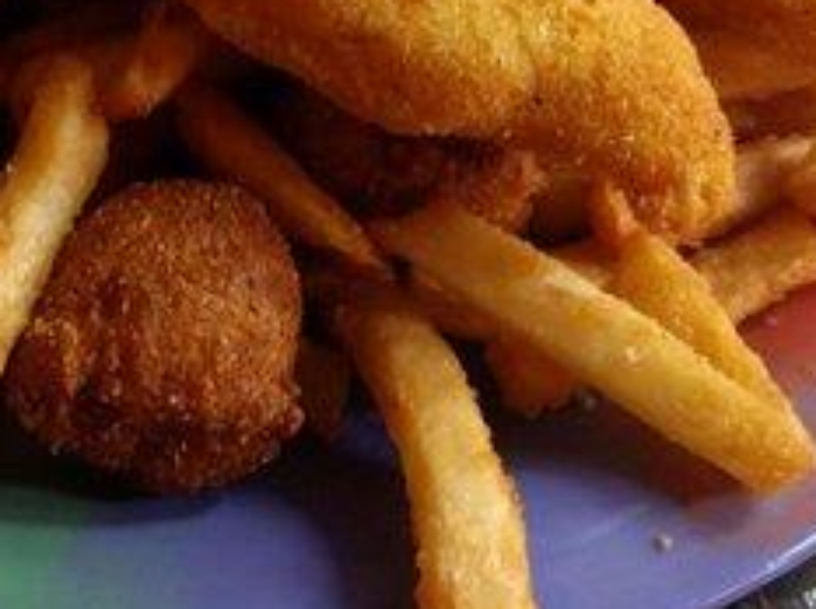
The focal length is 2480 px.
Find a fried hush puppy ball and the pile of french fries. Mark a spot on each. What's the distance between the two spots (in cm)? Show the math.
Fried hush puppy ball: pixel (166, 341), depth ≈ 32.2 cm
Pile of french fries: pixel (365, 281), depth ≈ 34.7 cm
Offset in the image plane ≈ 2.9 cm
Depth offset = 34.7 - 32.2 = 2.5 cm
Distance = sqrt(offset in the image plane^2 + depth offset^2) = sqrt(2.9^2 + 2.5^2) = 3.8 cm
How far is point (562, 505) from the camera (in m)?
0.328
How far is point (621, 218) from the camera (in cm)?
34.4
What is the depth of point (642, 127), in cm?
32.9
